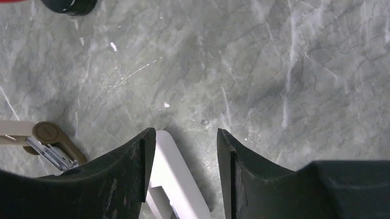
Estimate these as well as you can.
(1) How much more forward travel do the fingers need to be level with the tan-and-metal stapler rail at 50,142?
Solution: That'd be 0.028 m.
(2) How far does the tan-and-metal stapler rail at 50,142 sit to either side of the jaws?
Solution: Looks like 0.140 m to the left.
